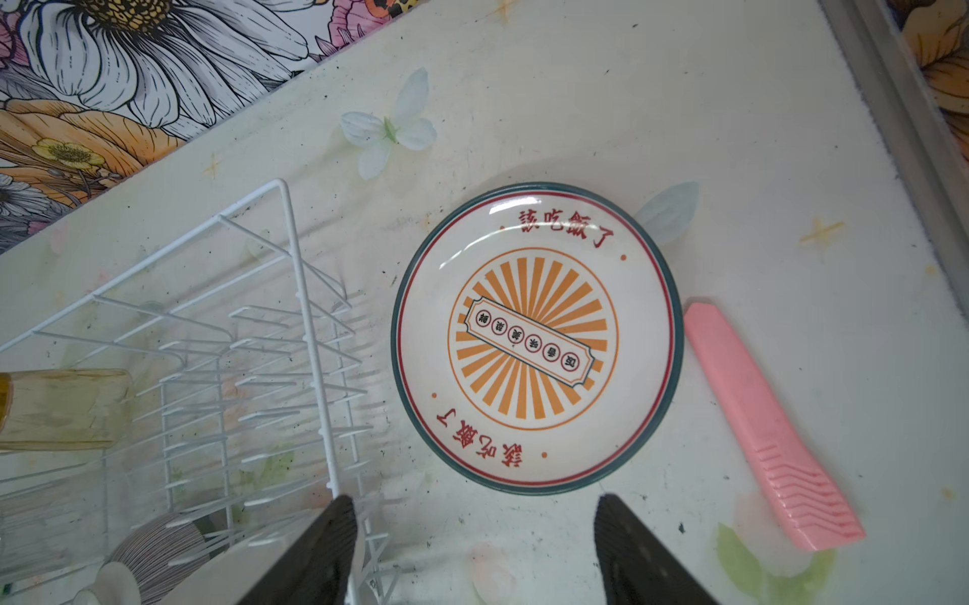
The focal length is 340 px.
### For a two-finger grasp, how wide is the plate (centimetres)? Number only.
19.8

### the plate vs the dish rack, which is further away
dish rack

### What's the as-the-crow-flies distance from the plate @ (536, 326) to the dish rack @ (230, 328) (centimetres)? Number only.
33.9

